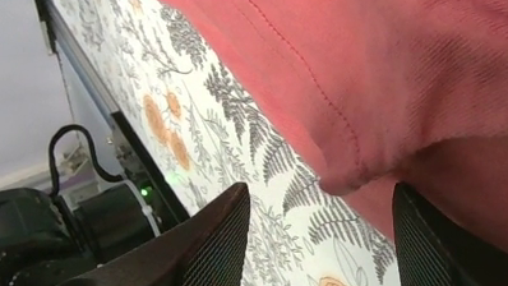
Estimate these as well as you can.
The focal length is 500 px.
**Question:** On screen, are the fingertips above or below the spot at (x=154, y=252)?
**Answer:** Above

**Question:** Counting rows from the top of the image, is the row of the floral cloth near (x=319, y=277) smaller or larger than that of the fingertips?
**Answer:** Larger

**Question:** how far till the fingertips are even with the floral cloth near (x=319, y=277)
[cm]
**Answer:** Around 1.8 centimeters

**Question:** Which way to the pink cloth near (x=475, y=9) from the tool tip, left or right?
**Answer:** Right

